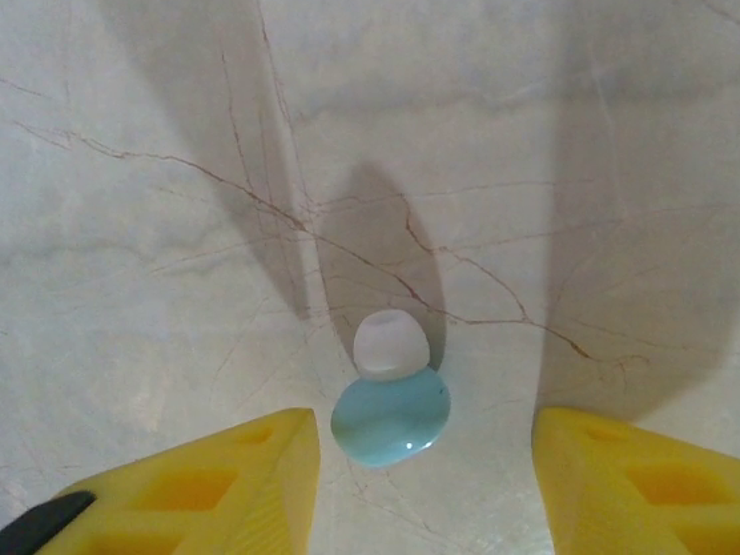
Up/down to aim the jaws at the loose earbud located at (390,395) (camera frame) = Up.
